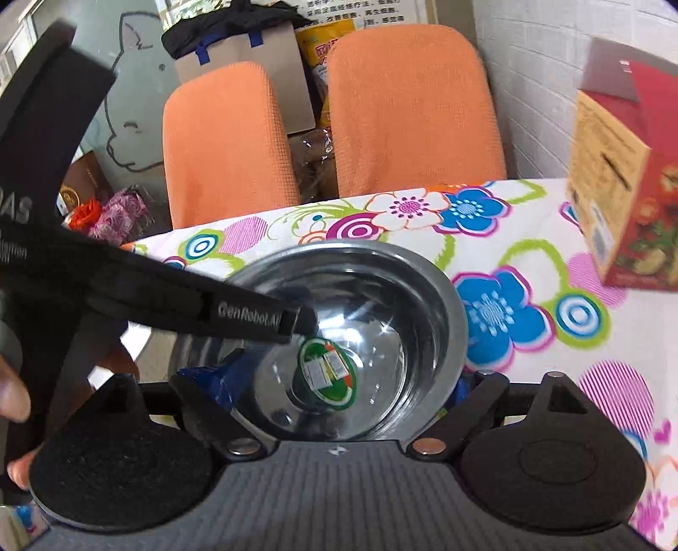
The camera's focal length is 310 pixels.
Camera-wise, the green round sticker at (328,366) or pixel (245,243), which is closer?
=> the green round sticker at (328,366)
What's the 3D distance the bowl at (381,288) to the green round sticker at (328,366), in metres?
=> 0.048 metres
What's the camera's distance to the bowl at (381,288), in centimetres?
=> 16.3 centimetres
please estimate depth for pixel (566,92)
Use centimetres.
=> 42.6 centimetres
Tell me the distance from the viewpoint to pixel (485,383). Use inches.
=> 3.3 inches
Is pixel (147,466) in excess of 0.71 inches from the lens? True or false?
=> true
